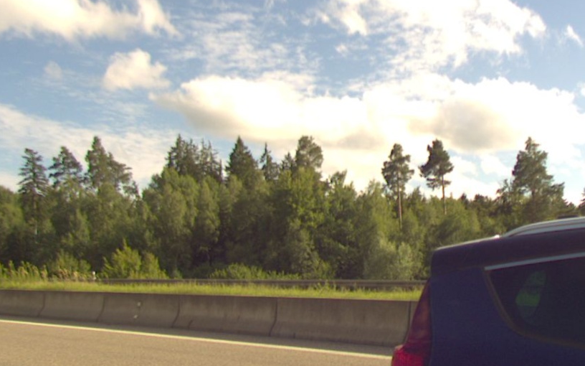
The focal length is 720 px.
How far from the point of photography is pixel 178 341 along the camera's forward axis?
47.6 feet

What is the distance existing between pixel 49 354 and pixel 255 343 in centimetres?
371

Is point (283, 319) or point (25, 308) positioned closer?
point (283, 319)

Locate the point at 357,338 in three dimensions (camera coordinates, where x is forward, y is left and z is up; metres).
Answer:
(13.03, -1.20, -2.78)

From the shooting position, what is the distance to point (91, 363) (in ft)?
36.8

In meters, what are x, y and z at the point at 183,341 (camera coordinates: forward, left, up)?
(14.56, 2.22, -3.12)

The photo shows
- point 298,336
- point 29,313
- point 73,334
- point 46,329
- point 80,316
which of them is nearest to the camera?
point 298,336

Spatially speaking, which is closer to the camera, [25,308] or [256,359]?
[256,359]

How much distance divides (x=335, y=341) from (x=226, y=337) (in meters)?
2.79

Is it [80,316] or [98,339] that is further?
[80,316]

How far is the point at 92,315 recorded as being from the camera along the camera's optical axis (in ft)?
66.0

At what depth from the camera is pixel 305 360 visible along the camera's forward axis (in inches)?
432

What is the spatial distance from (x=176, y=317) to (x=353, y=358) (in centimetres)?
748

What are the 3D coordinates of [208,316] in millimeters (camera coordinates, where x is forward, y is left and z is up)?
(16554, 1943, -2981)

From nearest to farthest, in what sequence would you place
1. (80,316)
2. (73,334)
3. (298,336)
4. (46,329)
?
(298,336) → (73,334) → (46,329) → (80,316)

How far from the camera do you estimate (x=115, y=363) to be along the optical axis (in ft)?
36.9

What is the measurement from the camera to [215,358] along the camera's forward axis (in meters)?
11.6

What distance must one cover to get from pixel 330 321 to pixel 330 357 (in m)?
2.74

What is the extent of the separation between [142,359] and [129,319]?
290 inches

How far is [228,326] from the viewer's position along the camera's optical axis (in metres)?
15.8

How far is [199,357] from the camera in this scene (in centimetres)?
1156

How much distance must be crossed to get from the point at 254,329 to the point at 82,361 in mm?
4441

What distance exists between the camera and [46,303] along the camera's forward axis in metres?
22.3
